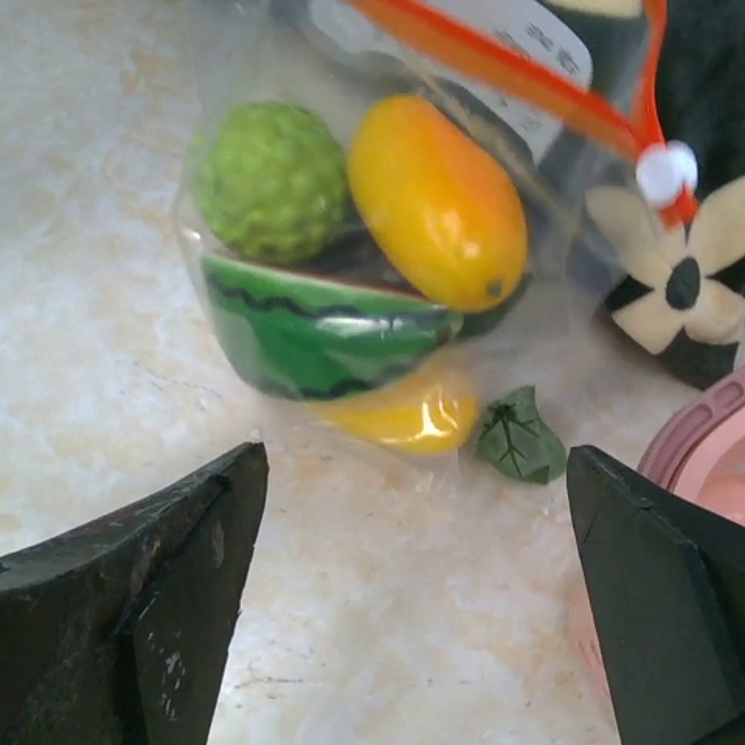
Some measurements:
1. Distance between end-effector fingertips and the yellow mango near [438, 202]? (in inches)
~5.4 in.
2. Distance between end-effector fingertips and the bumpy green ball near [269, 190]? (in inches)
~6.8 in.
